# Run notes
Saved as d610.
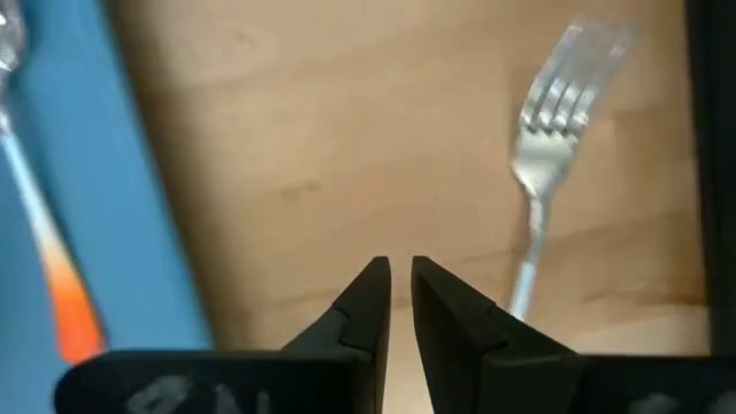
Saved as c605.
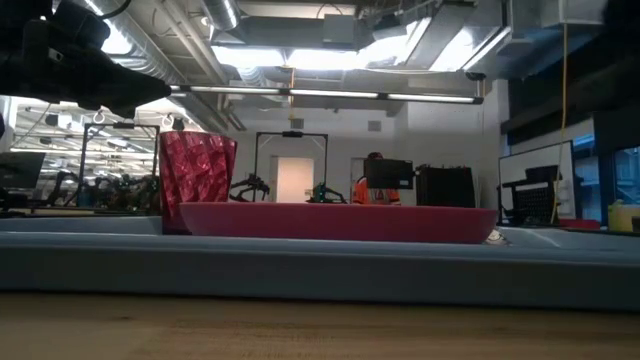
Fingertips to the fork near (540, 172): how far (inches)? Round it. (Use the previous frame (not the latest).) 3
